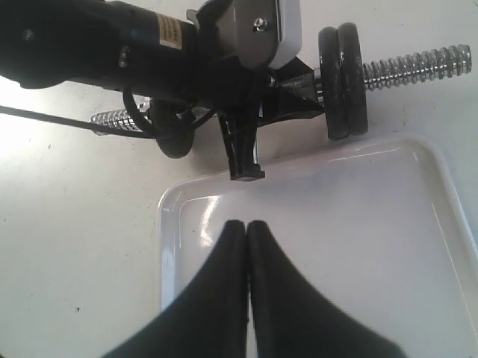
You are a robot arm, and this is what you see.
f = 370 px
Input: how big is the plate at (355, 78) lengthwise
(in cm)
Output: roughly 8.6 cm
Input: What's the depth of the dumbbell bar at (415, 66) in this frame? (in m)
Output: roughly 0.288 m
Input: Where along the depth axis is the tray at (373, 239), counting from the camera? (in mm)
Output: roughly 303 mm
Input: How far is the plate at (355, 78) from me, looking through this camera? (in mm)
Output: roughly 270 mm
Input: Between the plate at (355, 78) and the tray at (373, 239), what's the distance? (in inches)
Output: roughly 5.1 in
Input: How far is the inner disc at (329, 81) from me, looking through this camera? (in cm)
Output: roughly 27.6 cm
